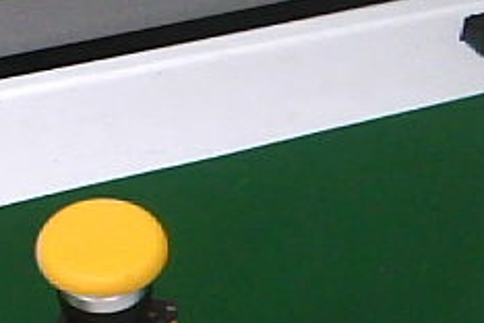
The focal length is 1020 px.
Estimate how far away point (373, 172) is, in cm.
42.3
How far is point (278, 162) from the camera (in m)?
0.431
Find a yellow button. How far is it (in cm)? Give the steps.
Pixel: (102, 245)
Edges: (36, 247), (166, 247)
Size in the image = 166 − 36 = 130 px
Physical size ≈ 3.7 cm
Distance = focal length × physical size ÷ size in the image = 1020 × 3.7 ÷ 130 = 29.0 cm
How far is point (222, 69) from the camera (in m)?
0.593
